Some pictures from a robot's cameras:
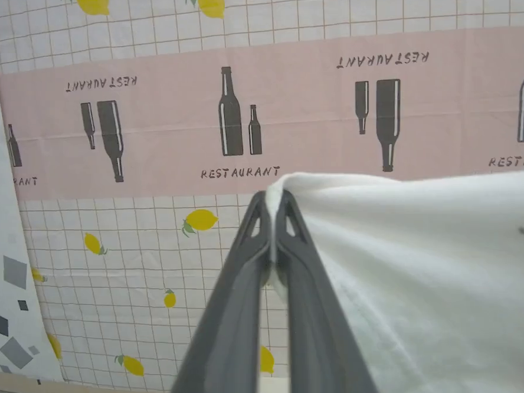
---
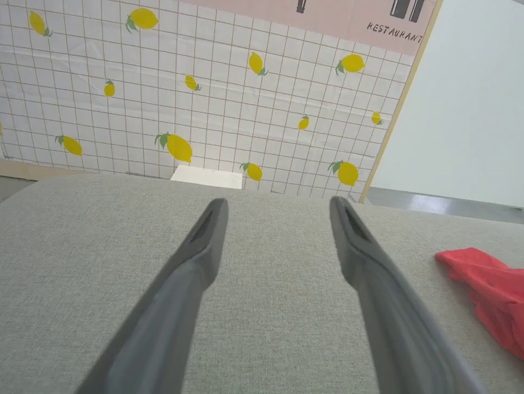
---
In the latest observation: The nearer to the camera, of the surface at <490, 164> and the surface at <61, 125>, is the surface at <61, 125>.
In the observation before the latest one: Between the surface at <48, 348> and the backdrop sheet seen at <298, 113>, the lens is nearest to the backdrop sheet seen at <298, 113>.
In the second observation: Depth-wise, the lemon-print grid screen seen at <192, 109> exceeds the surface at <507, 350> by 594 mm.
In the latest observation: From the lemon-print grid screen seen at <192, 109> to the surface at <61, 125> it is 420 mm.
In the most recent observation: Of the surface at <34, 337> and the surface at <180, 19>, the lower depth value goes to the surface at <34, 337>.
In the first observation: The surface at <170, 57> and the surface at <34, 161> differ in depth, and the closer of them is the surface at <170, 57>.
